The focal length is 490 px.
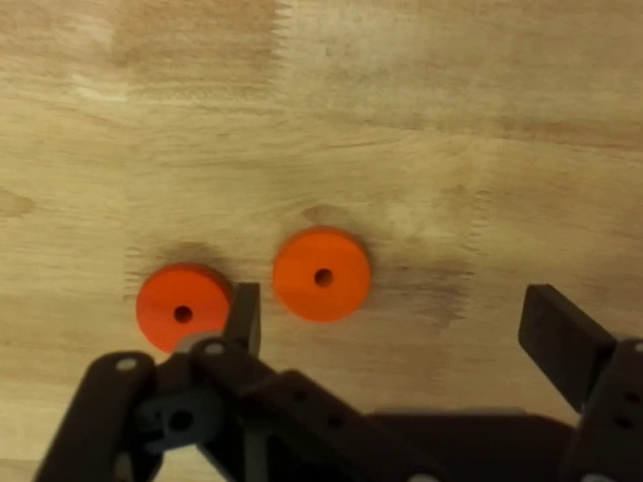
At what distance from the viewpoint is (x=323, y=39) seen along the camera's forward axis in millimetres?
166

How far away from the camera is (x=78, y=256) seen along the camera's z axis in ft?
0.595

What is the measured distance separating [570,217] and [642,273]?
0.040m

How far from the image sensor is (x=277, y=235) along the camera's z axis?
185mm

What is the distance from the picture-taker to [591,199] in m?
0.189

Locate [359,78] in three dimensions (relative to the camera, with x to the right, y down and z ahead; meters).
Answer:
(0.013, -0.056, 0.171)

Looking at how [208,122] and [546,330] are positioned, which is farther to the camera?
[208,122]

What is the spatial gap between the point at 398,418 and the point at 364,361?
0.358 ft

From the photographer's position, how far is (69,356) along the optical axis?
193 mm

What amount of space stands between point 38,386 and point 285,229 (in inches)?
4.76

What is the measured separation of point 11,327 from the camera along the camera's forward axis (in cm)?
18.7

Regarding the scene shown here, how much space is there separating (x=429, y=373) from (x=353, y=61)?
0.127m

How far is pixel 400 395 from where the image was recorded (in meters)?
0.209

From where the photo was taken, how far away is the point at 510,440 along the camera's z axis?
0.090 m

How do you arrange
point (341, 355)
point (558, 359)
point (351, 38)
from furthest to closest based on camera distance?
point (341, 355)
point (351, 38)
point (558, 359)

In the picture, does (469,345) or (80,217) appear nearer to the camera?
(80,217)

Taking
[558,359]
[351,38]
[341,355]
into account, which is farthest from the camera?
[341,355]

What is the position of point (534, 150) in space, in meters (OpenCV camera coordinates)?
(0.077, -0.033, 0.182)

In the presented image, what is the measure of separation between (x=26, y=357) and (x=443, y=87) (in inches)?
7.48

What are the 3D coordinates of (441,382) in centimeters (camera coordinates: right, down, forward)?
(5.0, 5.9, 20.8)

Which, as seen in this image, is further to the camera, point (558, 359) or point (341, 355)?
point (341, 355)

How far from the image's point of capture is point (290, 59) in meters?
0.168

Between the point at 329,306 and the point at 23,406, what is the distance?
13.4 cm
